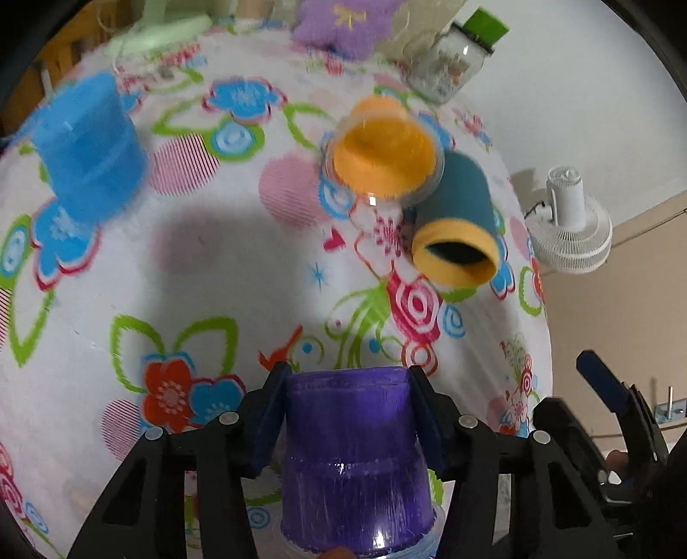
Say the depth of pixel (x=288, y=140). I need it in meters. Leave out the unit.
0.175
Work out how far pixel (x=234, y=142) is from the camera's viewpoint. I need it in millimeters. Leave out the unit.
156
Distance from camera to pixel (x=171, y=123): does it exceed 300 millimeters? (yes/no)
No
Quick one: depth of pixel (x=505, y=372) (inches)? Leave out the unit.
8.2
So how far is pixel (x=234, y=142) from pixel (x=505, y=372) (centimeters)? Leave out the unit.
29.9
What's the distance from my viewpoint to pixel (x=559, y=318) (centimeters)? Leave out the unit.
87.9
